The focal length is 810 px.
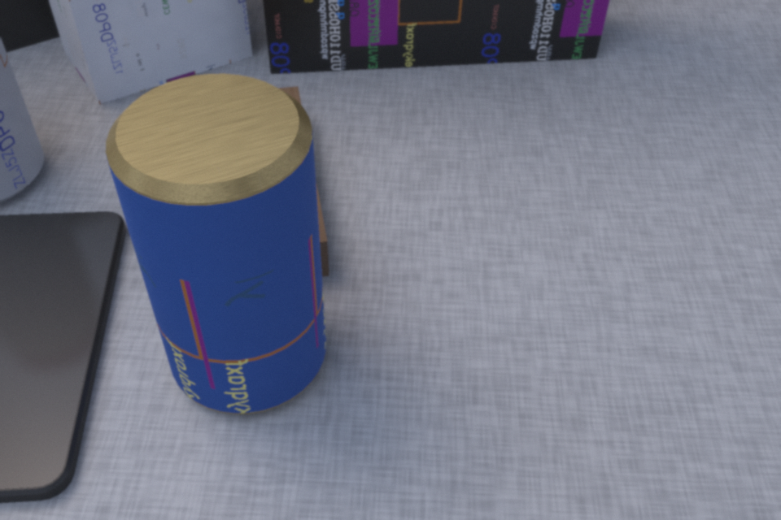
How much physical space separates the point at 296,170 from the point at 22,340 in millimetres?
165

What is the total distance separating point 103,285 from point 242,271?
127 millimetres

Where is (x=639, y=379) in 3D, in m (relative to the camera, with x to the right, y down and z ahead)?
(0.106, 0.051, 0.342)

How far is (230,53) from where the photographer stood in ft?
1.625

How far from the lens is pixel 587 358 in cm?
34.9

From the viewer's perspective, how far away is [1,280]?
14.29 inches

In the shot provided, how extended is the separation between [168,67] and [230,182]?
26.7 cm

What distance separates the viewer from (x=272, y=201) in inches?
9.85

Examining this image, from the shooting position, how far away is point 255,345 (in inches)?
11.51

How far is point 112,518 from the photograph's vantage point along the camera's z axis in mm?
295

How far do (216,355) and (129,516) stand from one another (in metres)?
0.068

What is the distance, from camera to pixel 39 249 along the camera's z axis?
0.377 metres

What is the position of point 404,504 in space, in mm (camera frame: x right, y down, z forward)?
(5, 91, 301)

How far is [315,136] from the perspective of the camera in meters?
0.453

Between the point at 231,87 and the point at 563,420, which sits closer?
the point at 231,87

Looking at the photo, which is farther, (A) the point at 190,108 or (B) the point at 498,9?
(B) the point at 498,9

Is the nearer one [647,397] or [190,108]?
[190,108]

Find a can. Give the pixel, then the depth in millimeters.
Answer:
(225, 236), 250 millimeters
